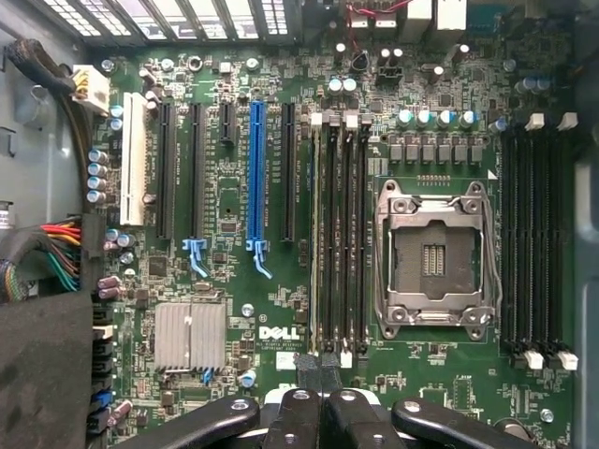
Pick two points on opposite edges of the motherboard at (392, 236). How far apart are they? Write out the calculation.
True size: about 30.7 cm
Opposite edges: (106, 235), (568, 237)
Apparent size = sqrt((568 - 106)^2 + (237 - 235)^2) = 462 px
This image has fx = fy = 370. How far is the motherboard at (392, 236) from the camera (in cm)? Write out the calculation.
Depth = focal length * true size / apparent size = 370 * 30.7 / 462 = 24.6 cm
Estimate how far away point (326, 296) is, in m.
0.24
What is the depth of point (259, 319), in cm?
24.8
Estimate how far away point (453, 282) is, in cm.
24.2
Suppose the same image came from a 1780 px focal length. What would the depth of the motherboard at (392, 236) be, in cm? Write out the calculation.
Depth = focal length * true size / apparent size = 1780 * 30.7 / 462 = 118.3 cm
